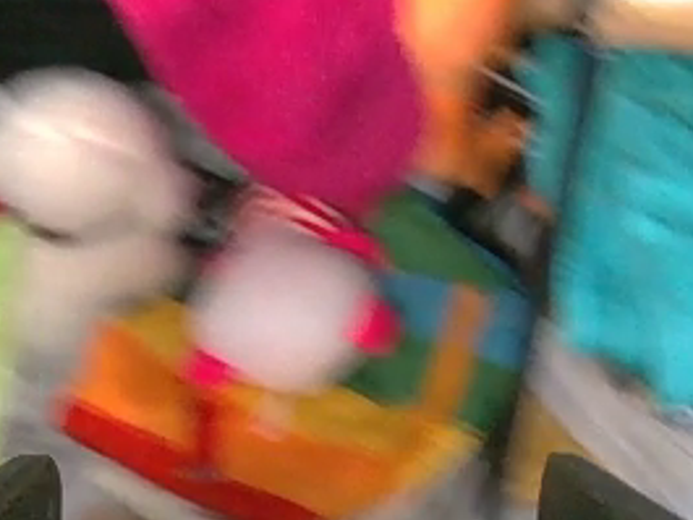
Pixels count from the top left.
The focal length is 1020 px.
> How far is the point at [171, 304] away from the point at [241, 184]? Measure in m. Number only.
0.104
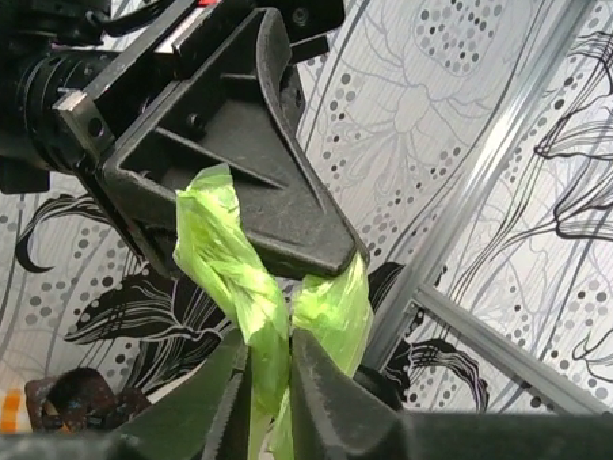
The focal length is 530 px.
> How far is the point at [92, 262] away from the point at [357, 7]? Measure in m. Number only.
0.485
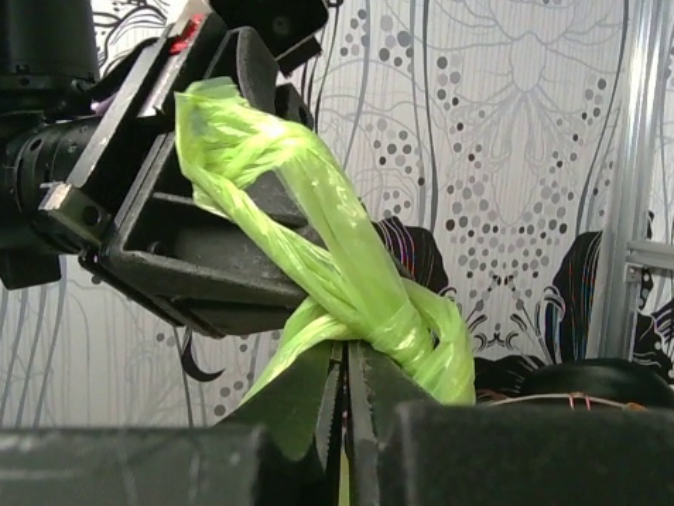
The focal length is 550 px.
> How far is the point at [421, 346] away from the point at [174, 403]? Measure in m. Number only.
0.607
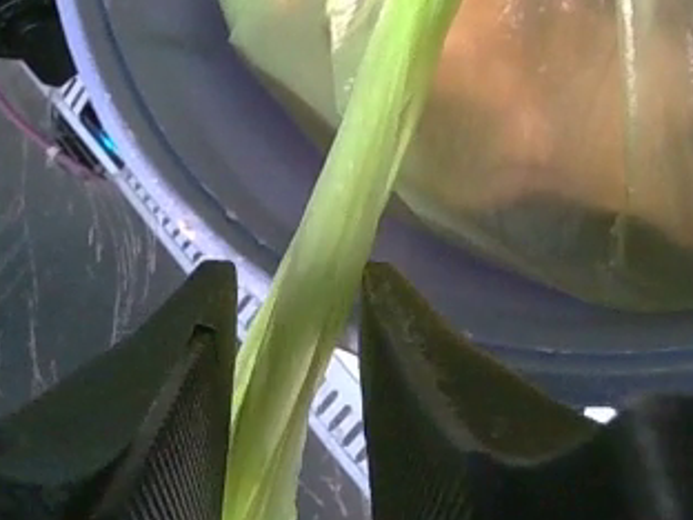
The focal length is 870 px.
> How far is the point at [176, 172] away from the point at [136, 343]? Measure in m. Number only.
0.089
